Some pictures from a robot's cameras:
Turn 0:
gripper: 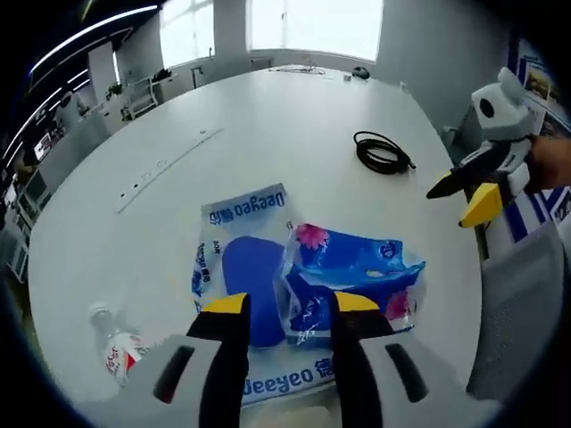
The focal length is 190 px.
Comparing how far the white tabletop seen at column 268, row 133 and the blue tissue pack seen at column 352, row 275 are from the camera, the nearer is the blue tissue pack.
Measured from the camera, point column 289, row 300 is 13.0cm away.
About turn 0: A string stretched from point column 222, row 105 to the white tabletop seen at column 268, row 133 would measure 28.7cm.
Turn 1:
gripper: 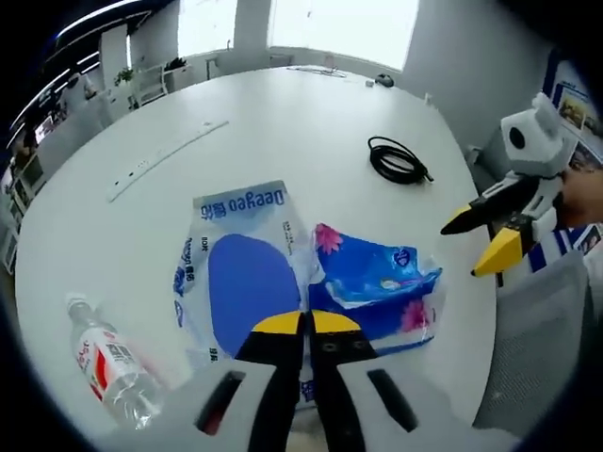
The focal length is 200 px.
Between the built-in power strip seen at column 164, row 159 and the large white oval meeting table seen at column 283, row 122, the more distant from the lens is the large white oval meeting table.
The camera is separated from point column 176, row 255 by 16.5cm.
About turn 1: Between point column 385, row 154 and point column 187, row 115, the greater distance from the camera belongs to point column 187, row 115.
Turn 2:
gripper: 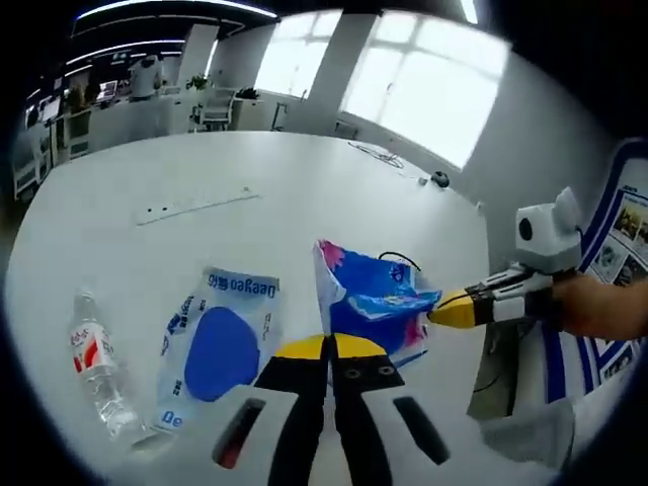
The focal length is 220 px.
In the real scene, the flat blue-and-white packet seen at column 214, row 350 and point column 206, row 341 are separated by 1.4cm, point to point.
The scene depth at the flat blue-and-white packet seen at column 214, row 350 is 17.6cm.
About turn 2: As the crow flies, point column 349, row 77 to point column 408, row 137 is 115.5cm.
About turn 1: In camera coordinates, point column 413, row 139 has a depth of 43.9cm.
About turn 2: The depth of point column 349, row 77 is 218.1cm.
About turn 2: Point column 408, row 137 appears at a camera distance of 209.1cm.
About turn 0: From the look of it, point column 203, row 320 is 7.5cm from the camera.
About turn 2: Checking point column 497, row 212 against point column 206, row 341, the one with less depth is point column 206, row 341.
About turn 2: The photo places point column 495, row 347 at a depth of 120.9cm.
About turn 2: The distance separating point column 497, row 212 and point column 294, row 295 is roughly 224.2cm.
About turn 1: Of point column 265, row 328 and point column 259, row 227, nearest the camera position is point column 265, row 328.
